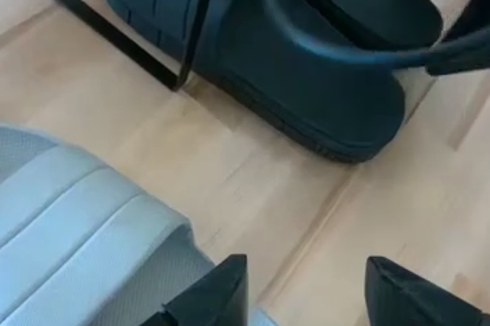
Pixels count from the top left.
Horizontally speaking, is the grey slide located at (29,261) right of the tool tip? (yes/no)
No
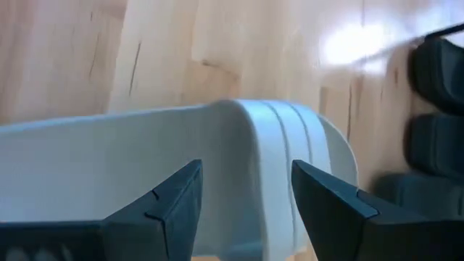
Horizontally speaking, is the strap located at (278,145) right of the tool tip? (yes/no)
Yes
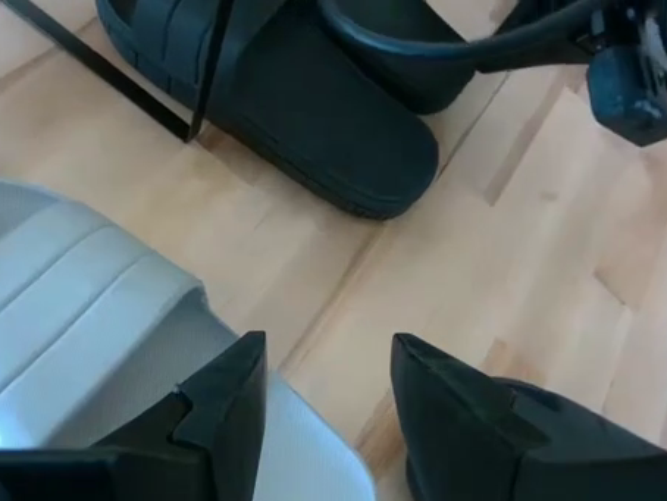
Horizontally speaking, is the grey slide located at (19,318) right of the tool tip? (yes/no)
No
